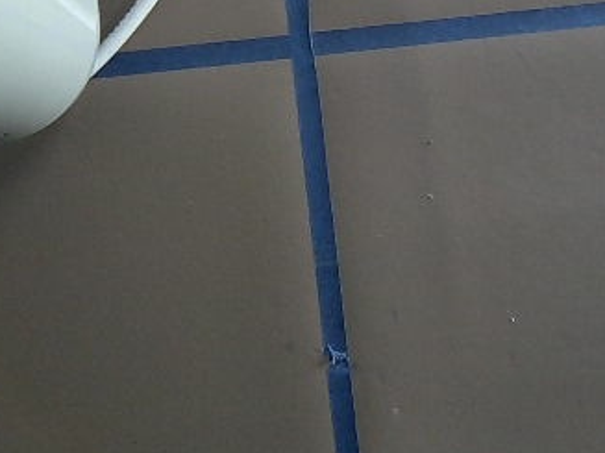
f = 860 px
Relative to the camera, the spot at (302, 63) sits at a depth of 0.355 m.
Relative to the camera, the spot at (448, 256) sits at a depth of 0.364 m.
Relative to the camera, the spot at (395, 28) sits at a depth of 0.353 m.
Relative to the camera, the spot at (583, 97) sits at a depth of 0.355 m.
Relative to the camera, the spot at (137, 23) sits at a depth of 0.352 m.
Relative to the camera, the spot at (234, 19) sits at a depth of 0.354 m.
